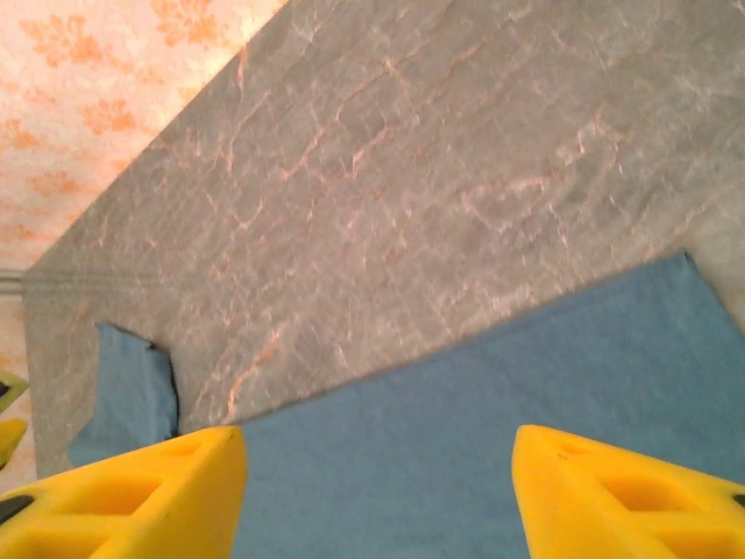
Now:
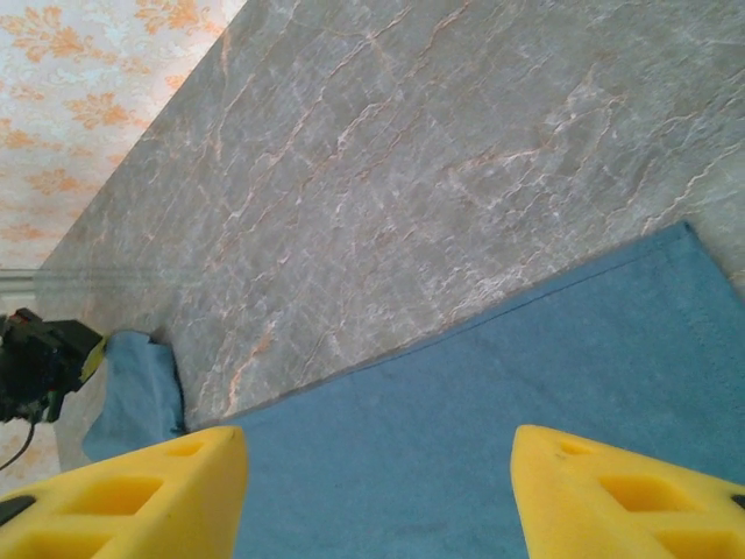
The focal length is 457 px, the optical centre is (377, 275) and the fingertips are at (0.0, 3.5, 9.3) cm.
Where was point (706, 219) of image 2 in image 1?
[703, 250]
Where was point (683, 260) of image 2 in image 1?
[682, 286]
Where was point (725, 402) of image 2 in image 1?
[721, 419]
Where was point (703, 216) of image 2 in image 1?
[701, 247]
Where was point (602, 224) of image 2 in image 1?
[607, 250]
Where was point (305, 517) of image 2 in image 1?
[302, 528]
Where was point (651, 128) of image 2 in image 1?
[654, 166]
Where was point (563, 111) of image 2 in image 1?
[573, 145]
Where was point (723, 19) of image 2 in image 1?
[721, 72]
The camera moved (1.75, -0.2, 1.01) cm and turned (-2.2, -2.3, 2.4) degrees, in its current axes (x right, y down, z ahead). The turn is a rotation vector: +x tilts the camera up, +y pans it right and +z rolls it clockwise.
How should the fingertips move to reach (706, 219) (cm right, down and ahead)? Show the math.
In image 1: (703, 250)
Lens distortion: small
With the camera's turn undone = (703, 250) rotated by (2.2, 2.3, -2.4) degrees = (731, 217)
Disparity in x = 731 - 706 = 25 px
Pixels from centre = 731 - 377 = 354 px
Depth = (focal length * move right - pixels from centre * move ahead) / disparity = (457 * 1.75 - 354 * 1.01) / 25 = (799.75 - 357.54) / 25 = 442.21 / 25 = 17.7 cm
Right of the camera: about 12.9 cm
Down from the camera: about -2.2 cm
Offset = (right, down, depth) - fingertips = (12.9, -2.2, 17.7) - (0.0, 3.5, 9.3) = (12.9, -5.7, 8.4) cm
Between the fingers? no
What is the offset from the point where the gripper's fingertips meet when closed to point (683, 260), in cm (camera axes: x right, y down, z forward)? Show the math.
In image 1: (682, 286)
Lens distortion: small
With the camera's turn undone = (682, 286) rotated by (2.2, 2.3, -2.4) degrees = (709, 255)
Disparity in x = 709 - 683 = 26 px
Pixels from centre = 709 - 377 = 332 px
Depth = (focal length * move right - pixels from centre * move ahead) / disparity = (457 * 1.75 - 332 * 1.01) / 26 = (799.75 - 335.32) / 26 = 464.43 / 26 = 17.9 cm
Right of the camera: about 12.2 cm
Down from the camera: about -0.6 cm
Offset = (right, down, depth) - fingertips = (12.2, -0.6, 17.9) - (0.0, 3.5, 9.3) = (12.2, -4.1, 8.6) cm
Between the fingers? no
